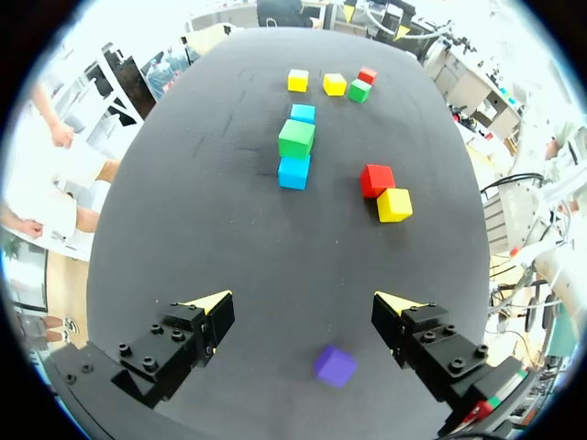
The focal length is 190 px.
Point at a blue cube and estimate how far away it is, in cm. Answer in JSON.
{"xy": [294, 170], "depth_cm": 19.6}
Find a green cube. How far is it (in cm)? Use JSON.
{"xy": [296, 137], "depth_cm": 17.5}
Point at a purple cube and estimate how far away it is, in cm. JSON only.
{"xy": [335, 366], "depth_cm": 14.1}
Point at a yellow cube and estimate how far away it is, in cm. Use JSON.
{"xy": [394, 203], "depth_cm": 19.2}
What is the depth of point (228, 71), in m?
0.30
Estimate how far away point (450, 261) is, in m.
0.21
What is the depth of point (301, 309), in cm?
18.4
